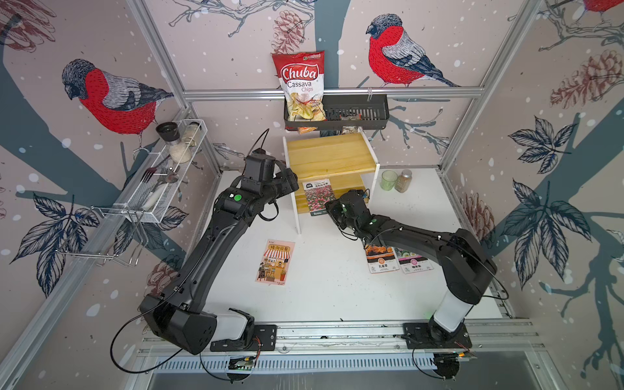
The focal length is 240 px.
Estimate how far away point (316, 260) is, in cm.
91.6
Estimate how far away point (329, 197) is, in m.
0.91
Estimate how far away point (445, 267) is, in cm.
47.5
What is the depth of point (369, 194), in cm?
86.7
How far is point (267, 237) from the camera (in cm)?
99.4
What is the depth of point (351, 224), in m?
0.72
